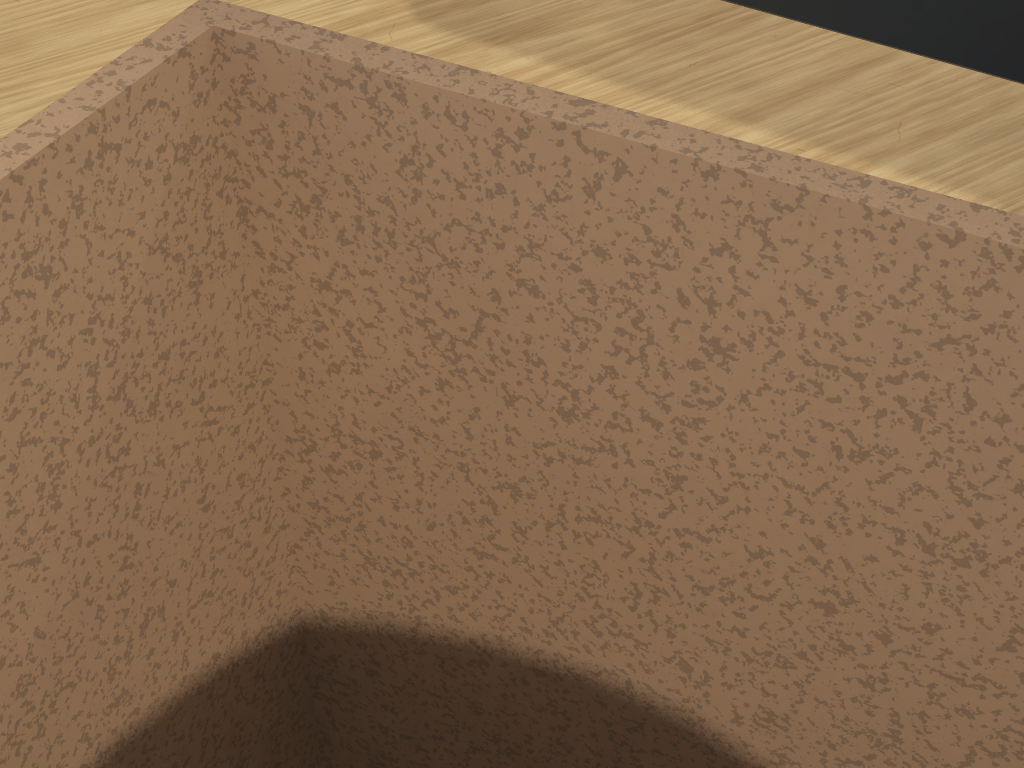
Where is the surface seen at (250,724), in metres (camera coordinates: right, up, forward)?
(-0.051, -0.066, 0.319)

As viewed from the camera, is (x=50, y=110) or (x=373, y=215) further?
(x=373, y=215)

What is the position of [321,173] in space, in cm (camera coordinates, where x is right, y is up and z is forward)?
(-2.9, 3.2, 24.6)

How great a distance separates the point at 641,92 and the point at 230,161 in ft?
1.35

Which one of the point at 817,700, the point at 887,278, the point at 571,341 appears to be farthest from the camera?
the point at 817,700

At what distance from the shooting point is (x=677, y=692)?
27.9 cm

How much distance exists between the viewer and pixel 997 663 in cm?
23.7

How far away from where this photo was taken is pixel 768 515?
24.2cm

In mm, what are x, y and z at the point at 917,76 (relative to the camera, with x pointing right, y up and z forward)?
(161, 122, 651)

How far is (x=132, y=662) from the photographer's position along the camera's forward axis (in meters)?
0.27

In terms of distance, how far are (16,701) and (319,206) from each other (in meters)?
0.09

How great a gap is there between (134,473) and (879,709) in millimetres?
122

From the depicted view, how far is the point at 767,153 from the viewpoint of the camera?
8.30 inches

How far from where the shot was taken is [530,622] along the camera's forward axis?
28.7 centimetres

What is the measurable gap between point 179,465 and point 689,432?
3.35 inches

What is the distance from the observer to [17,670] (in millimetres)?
245

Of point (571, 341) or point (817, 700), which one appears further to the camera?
point (817, 700)

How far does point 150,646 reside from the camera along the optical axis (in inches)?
10.88

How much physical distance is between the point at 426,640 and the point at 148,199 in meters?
0.11

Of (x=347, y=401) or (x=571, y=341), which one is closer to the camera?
(x=571, y=341)

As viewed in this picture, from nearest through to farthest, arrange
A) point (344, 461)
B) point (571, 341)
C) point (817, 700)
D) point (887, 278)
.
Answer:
1. point (887, 278)
2. point (571, 341)
3. point (817, 700)
4. point (344, 461)

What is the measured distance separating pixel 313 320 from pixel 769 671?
0.09m

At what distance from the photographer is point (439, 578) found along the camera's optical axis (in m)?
0.29
